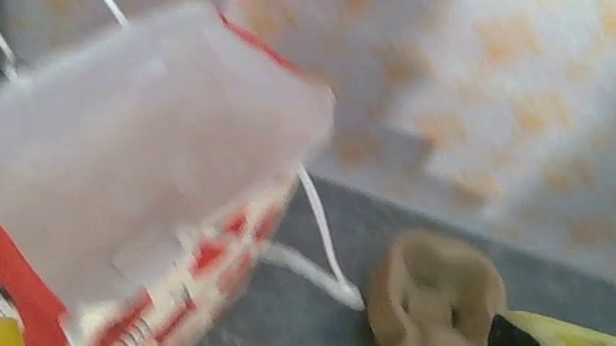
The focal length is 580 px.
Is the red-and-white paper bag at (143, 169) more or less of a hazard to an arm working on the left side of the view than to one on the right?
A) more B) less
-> A
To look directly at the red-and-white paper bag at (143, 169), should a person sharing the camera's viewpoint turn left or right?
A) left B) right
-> A
